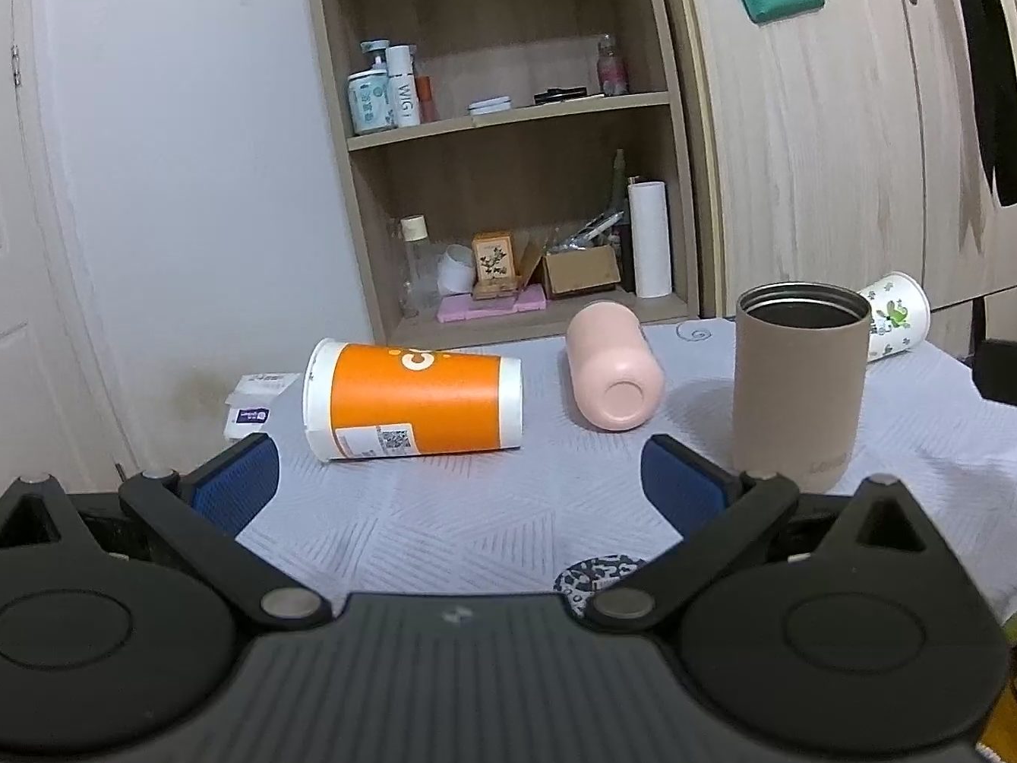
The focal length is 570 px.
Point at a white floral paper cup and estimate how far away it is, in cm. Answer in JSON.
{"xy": [897, 315], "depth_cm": 34.1}
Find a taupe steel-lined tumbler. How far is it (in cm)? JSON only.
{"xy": [800, 385], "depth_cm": 23.2}
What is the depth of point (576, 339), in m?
0.41
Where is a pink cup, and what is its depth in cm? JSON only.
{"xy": [614, 370], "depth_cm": 34.7}
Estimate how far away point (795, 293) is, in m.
0.28
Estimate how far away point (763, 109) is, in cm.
64.0
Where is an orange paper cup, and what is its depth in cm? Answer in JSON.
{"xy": [417, 400], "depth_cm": 34.7}
